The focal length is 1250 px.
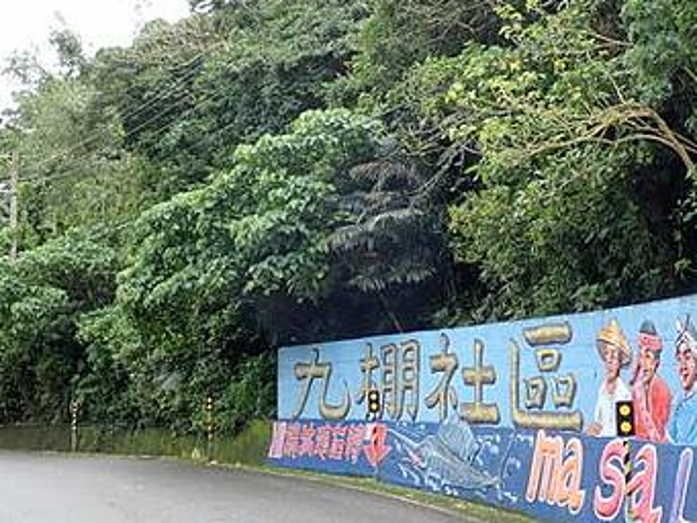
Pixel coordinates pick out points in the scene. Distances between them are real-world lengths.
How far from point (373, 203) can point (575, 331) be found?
26.6ft

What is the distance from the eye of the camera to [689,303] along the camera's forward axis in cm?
1584

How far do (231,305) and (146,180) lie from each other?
917cm

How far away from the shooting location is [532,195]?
1927 cm

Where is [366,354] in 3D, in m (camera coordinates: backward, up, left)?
(-26.98, -2.00, -0.39)

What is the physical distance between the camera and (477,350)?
73.4 ft

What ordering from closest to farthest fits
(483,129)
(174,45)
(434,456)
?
(483,129), (434,456), (174,45)

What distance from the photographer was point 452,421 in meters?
22.7

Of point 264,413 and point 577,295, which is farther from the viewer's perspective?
point 264,413

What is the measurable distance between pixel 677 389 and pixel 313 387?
13971 millimetres

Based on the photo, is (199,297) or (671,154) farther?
(199,297)

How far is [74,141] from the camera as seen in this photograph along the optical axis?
143ft

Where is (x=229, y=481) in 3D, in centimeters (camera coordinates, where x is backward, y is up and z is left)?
(-2509, -441, 238)

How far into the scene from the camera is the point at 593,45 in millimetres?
18066

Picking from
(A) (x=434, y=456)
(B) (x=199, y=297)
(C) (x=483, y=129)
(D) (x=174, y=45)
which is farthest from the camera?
(D) (x=174, y=45)

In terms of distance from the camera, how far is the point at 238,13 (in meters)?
38.4

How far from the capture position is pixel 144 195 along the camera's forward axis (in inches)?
1532

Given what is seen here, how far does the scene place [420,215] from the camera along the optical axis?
25.8 metres

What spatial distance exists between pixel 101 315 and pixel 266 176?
43.9 ft

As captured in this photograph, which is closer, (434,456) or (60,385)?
(434,456)

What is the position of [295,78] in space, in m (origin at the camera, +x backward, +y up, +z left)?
(-33.15, 4.86, 1.42)

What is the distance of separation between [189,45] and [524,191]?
19922mm

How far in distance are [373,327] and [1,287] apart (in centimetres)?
1544
